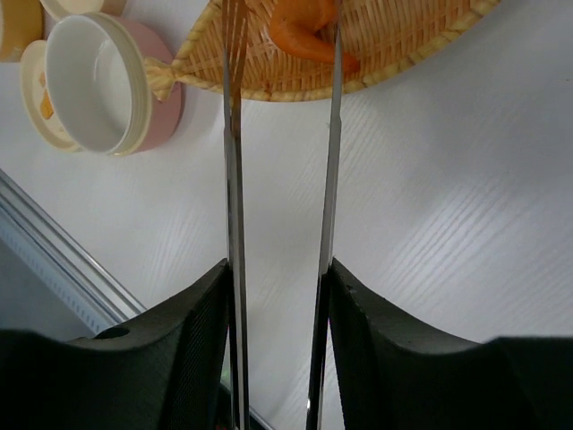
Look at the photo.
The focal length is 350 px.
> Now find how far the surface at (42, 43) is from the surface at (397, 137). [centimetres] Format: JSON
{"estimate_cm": 36.6}
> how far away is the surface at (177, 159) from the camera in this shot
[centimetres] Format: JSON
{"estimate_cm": 34.2}
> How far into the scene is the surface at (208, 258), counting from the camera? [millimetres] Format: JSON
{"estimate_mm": 364}
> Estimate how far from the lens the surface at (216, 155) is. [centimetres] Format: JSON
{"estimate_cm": 31.8}
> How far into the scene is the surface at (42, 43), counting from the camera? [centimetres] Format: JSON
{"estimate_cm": 35.3}
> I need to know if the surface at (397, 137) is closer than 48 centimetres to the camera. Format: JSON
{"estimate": true}
